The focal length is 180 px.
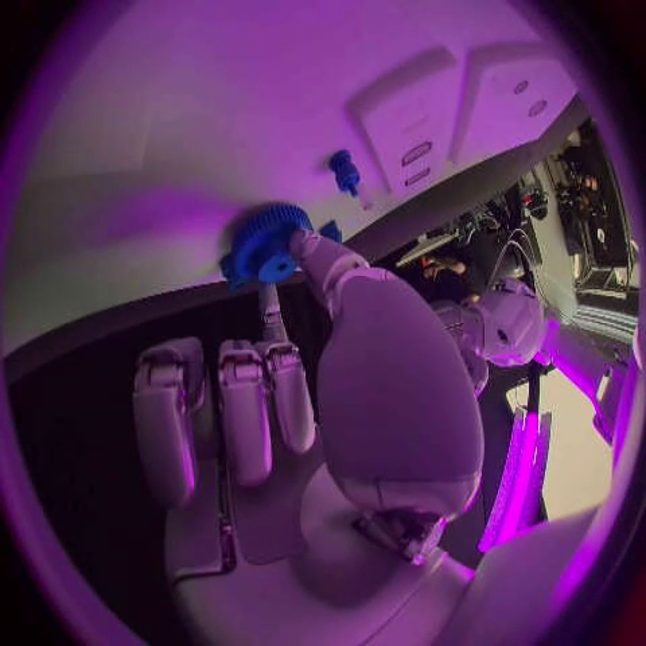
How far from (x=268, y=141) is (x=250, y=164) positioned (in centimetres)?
1.2

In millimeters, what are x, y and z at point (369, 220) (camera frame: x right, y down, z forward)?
(64, -101, 205)

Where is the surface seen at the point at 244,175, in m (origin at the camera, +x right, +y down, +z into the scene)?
(-0.035, -0.056, 0.071)

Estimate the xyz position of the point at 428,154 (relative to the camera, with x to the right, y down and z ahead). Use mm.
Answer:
(79, -97, 94)

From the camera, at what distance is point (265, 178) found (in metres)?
0.080

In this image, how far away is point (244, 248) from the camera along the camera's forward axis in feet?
0.359

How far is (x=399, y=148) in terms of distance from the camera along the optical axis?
8.3 centimetres

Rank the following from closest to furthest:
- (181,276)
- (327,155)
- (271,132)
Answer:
(271,132) → (327,155) → (181,276)

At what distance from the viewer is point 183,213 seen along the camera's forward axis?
0.226 ft

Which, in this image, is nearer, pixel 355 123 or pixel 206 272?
pixel 355 123

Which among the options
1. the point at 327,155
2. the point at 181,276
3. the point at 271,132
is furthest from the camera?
the point at 181,276

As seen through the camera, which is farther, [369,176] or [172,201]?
[369,176]

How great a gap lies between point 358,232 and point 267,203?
164 millimetres

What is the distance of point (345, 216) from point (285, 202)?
79 millimetres

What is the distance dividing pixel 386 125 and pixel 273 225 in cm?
7.9

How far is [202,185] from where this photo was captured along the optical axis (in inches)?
2.43

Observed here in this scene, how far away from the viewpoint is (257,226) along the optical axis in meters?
0.104

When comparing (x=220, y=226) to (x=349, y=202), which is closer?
(x=220, y=226)

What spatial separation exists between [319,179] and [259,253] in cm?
5.7

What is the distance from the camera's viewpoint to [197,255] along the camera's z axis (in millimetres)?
107

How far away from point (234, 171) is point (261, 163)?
0.013 metres

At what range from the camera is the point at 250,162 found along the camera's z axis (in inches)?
2.60

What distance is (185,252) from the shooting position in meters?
0.096
